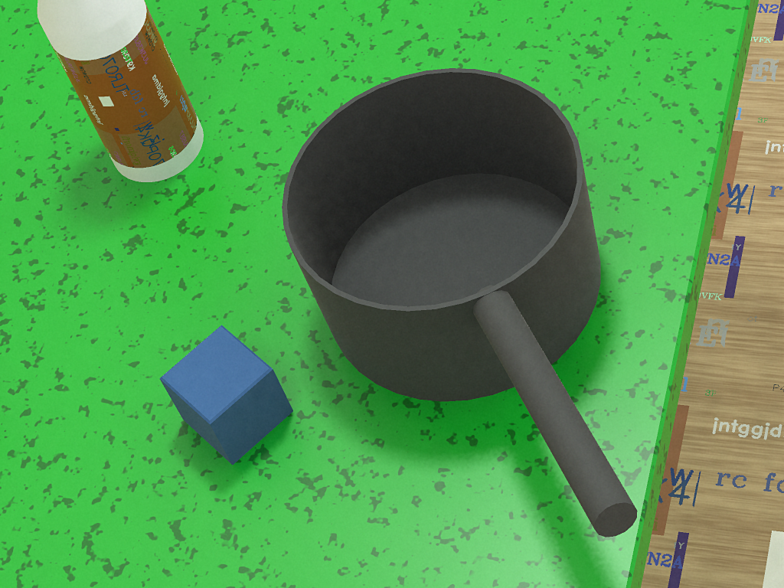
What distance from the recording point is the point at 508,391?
111.0cm

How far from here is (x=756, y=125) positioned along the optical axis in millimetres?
2023

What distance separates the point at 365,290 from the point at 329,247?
0.034 m

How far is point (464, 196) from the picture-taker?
47.00 inches

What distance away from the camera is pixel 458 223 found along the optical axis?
46.57 inches

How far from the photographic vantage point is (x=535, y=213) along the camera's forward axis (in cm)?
117.4

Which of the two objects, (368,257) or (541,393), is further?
(368,257)

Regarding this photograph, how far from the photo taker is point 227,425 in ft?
3.599

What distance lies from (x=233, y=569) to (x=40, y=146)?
0.363m

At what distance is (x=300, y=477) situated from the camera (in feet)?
3.633

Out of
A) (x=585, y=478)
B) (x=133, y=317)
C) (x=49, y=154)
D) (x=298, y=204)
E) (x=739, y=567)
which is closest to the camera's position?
(x=585, y=478)

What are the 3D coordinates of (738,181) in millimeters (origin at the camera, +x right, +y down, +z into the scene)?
(351, -114, 1986)

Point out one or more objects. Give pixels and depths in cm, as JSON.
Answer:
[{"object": "pot", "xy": [452, 230], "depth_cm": 118.1}]

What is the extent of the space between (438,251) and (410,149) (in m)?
0.064

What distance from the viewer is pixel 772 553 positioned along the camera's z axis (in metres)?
1.742

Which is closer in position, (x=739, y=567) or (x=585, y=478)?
(x=585, y=478)

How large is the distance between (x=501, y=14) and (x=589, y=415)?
316 millimetres

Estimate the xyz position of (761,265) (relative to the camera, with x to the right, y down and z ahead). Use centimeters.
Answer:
(36.2, -2.8, 192.2)
